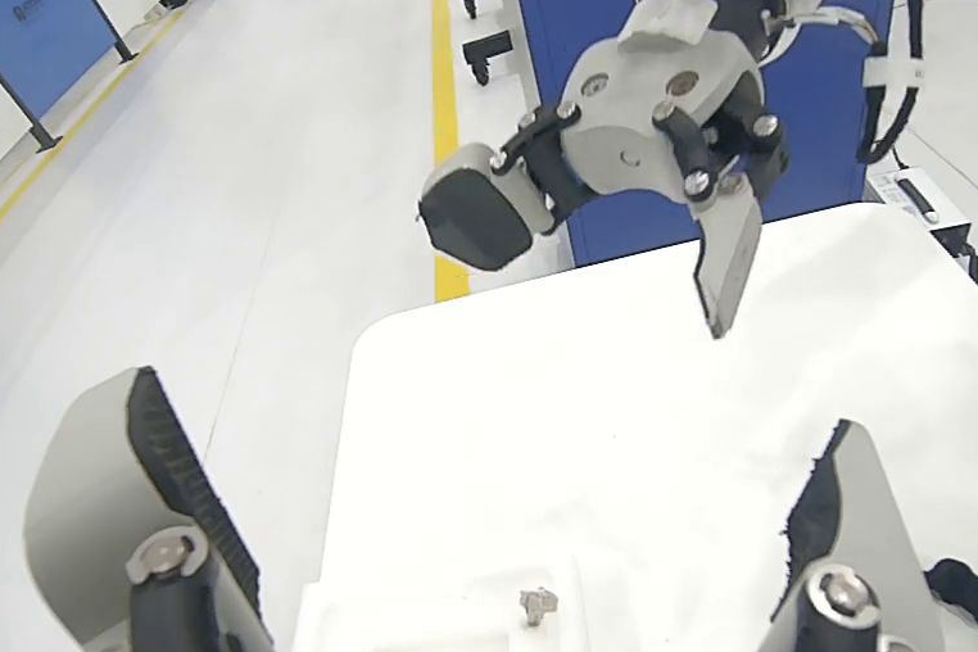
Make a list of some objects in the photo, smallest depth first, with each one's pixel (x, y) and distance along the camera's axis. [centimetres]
1. small metal part: [184, 551], 8.4 cm
2. small metal part: [535, 603], 39.7 cm

